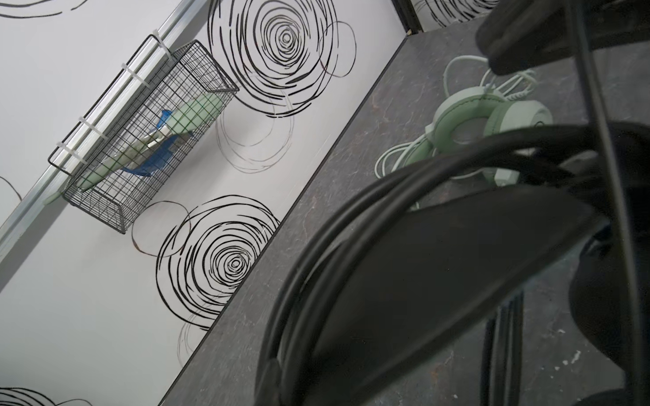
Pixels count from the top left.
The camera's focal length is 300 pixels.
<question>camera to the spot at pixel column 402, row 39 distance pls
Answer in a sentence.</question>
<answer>It's about 85.9 centimetres away.</answer>
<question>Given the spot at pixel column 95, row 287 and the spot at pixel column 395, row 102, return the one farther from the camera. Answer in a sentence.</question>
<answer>The spot at pixel column 395, row 102 is further away.</answer>
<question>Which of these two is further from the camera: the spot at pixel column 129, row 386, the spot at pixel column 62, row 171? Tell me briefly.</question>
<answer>The spot at pixel column 129, row 386, by depth.</answer>
